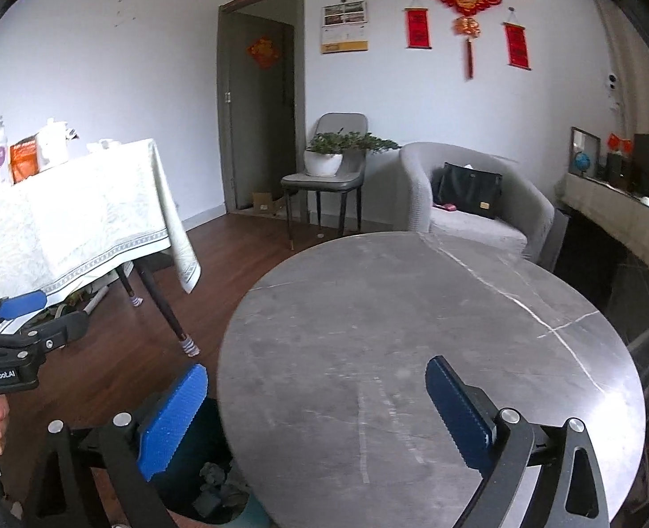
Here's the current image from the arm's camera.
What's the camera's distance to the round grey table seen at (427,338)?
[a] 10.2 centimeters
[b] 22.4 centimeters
b
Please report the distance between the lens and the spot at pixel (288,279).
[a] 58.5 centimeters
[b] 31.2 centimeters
b
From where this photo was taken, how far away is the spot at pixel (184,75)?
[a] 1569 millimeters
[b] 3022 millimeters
a
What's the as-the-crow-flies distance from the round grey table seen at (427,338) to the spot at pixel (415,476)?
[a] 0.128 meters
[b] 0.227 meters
a
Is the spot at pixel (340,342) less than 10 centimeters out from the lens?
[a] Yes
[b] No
b
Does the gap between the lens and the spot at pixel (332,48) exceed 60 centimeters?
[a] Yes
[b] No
a
